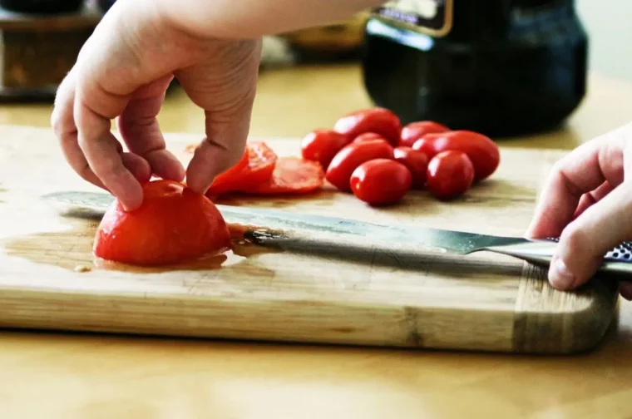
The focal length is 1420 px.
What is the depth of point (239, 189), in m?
0.78
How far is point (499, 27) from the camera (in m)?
0.92
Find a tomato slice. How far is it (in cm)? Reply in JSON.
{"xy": [292, 178], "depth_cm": 78.7}
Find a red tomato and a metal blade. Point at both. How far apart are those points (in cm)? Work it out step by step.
Red tomato: at (161, 228), depth ≈ 66.7 cm
Metal blade: at (322, 228), depth ≈ 69.1 cm
Difference across the image ≈ 7.6 cm
Depth difference = 69.1 - 66.7 = 2.4 cm
Straight-line distance = √(difference across the image² + depth difference²) = √(7.6² + 2.4²) = 8.0 cm
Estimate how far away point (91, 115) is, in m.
0.64
